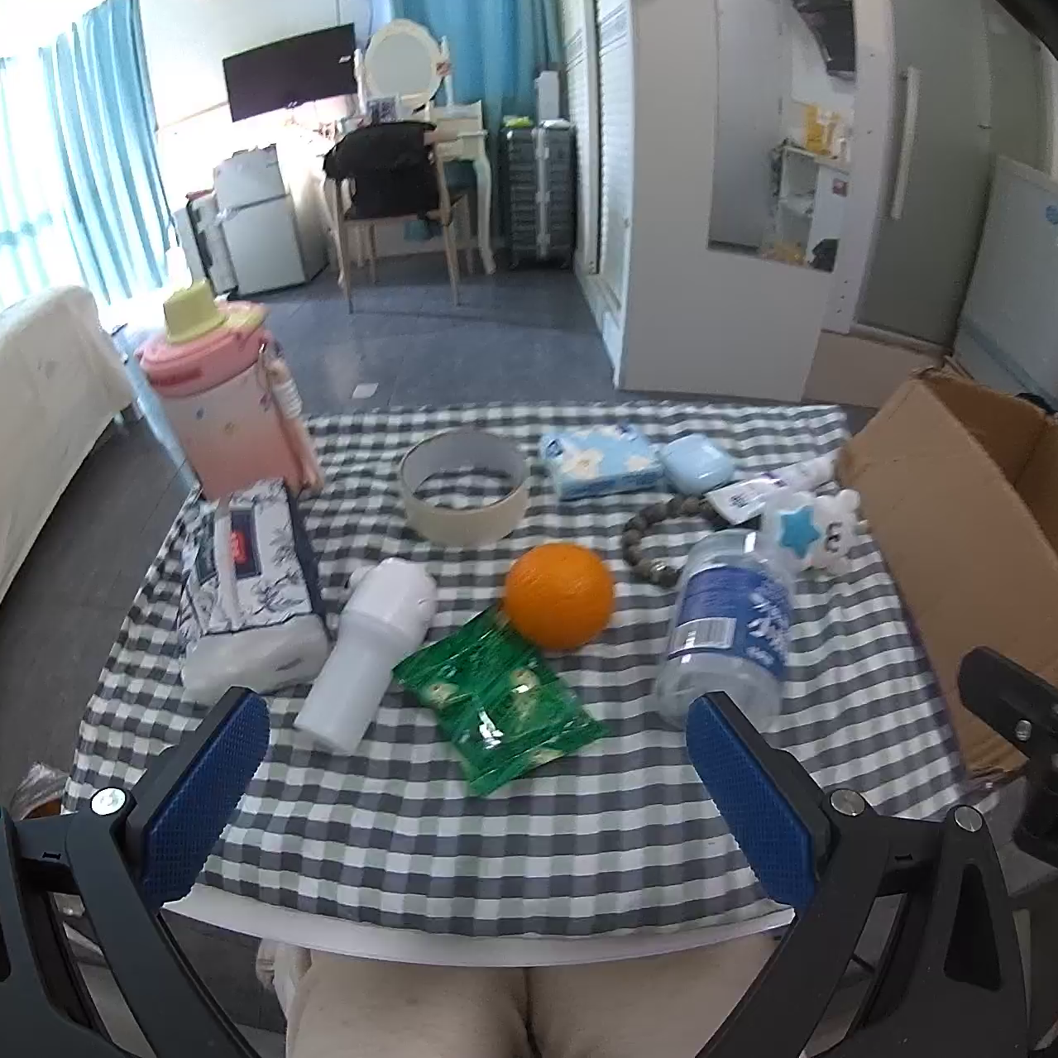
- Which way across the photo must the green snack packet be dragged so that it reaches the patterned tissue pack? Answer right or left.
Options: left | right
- left
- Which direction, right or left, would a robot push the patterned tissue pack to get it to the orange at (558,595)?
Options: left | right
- right
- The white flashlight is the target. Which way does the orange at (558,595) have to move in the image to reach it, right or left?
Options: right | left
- left
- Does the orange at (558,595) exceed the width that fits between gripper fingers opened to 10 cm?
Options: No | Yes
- No
